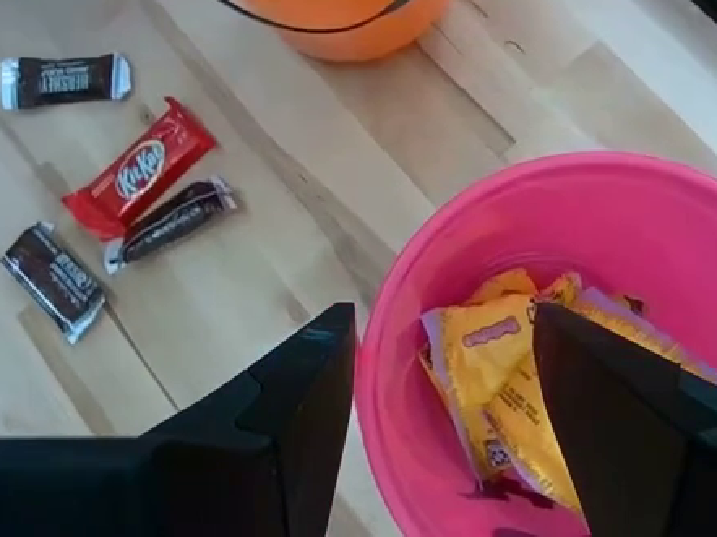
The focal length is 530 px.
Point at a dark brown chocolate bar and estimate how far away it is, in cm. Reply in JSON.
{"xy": [44, 268], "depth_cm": 28.9}
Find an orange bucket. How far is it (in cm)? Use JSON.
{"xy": [351, 4], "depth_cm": 20.1}
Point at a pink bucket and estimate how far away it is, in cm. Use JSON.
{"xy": [622, 218], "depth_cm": 19.3}
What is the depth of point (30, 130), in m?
0.31
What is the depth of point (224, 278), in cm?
28.9
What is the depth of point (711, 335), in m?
0.20
